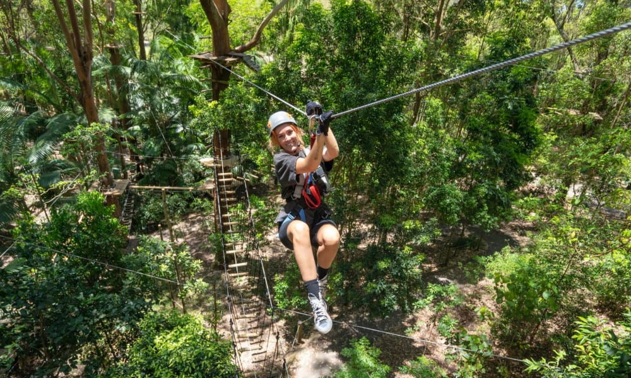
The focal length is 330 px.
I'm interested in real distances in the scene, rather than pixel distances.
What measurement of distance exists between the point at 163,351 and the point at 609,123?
1233cm

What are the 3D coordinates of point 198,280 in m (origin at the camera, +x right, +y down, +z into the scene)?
(-2.03, 1.59, 5.79)

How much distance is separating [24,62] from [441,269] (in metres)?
12.7

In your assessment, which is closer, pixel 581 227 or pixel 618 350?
pixel 618 350

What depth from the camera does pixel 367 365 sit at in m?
4.95

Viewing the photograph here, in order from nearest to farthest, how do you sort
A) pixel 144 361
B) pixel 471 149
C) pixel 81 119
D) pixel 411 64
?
pixel 144 361 < pixel 411 64 < pixel 471 149 < pixel 81 119

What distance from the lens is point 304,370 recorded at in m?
6.35

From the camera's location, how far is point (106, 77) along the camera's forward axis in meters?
10.1

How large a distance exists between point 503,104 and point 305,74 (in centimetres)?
427

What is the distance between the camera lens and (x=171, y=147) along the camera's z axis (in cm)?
1135

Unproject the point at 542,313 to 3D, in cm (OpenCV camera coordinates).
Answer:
(346, 189, 507)

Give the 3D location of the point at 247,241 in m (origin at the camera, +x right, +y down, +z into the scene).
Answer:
(-1.75, 1.34, 8.52)

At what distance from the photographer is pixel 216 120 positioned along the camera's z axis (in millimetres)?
6266

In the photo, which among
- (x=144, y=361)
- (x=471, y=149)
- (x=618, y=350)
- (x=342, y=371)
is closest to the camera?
(x=618, y=350)

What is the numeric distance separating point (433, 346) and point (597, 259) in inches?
138

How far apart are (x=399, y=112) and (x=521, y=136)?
3.56m

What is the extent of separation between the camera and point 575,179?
23.6ft

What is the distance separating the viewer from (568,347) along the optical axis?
508cm

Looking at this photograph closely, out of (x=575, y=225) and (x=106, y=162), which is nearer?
(x=575, y=225)

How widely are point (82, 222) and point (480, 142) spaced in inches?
309

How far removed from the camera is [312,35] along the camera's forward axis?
574 cm

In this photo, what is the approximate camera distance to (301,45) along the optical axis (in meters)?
5.73
